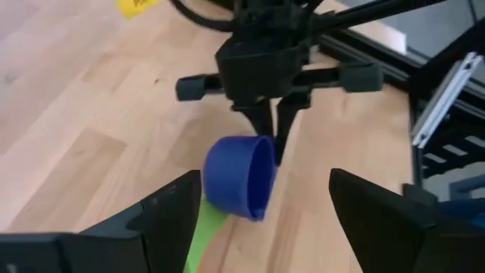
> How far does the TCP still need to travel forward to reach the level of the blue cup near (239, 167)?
To be level with the blue cup near (239, 167), the gripper must still advance 8.1 cm.
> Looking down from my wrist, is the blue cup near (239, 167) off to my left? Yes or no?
yes
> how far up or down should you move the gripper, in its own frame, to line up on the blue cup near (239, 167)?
In the gripper's own frame, the vertical correction needed to align with the blue cup near (239, 167) is 3.4 cm down.
